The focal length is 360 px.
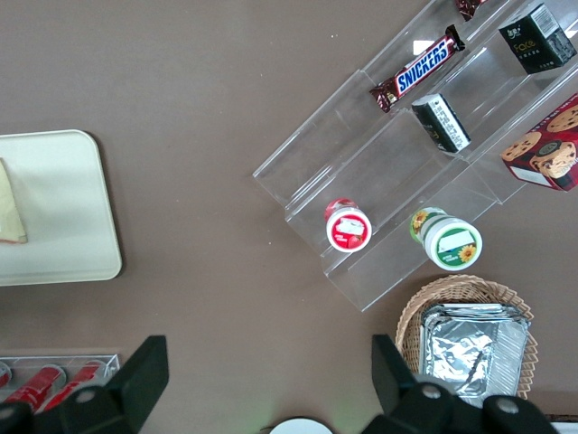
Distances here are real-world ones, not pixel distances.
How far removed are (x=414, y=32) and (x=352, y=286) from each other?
1.292ft

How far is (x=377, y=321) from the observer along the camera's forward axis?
63.8 centimetres

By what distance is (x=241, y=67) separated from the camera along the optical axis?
21.23 inches

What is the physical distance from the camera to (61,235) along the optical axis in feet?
2.02

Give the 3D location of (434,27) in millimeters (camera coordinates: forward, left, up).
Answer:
(514, -200, 266)

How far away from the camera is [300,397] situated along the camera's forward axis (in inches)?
26.62

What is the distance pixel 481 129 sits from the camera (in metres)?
0.54

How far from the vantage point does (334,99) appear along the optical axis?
54.3 cm

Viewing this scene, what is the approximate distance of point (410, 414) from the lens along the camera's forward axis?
91 millimetres

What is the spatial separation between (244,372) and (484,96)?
2.017ft

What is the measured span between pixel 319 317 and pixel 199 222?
26.7 cm

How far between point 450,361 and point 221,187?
45.8 cm

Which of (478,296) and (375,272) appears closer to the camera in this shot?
(375,272)

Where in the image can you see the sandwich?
(10, 208)

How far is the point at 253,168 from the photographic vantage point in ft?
1.89

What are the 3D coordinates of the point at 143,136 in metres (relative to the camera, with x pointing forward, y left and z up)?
(0.571, 0.240, 0.124)

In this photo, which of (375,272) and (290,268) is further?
(290,268)
